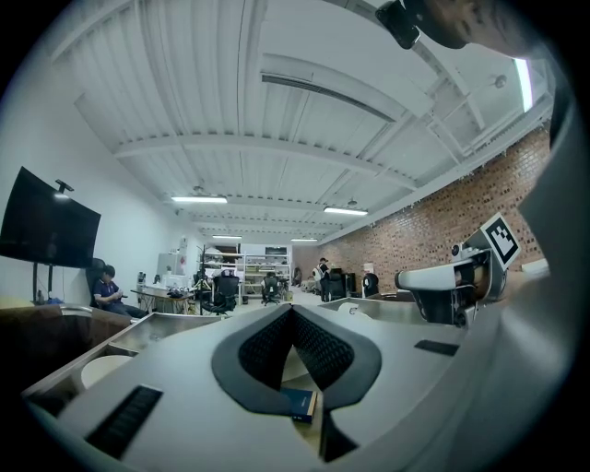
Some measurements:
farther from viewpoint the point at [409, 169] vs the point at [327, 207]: The point at [327, 207].
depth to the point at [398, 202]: 3.33 metres.
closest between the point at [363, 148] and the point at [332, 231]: The point at [363, 148].
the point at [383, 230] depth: 3.81 metres.
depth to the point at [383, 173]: 2.34 metres.
